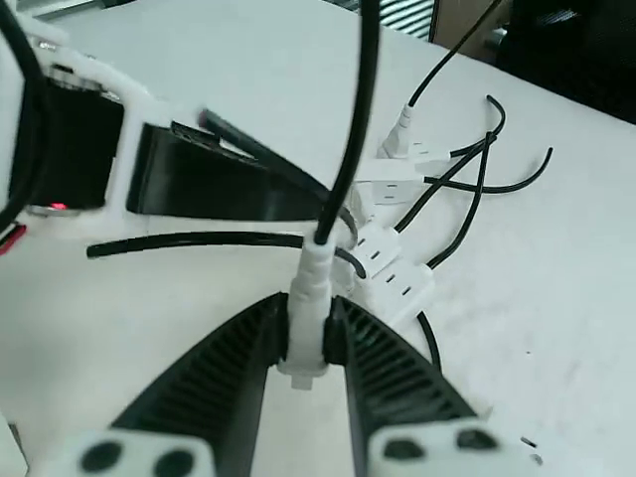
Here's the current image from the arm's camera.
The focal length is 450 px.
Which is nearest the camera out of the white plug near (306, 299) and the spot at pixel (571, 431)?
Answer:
white plug near (306, 299)
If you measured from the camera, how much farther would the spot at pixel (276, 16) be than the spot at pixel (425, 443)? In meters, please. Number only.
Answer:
0.467
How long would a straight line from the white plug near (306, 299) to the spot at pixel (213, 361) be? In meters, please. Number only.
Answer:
0.032
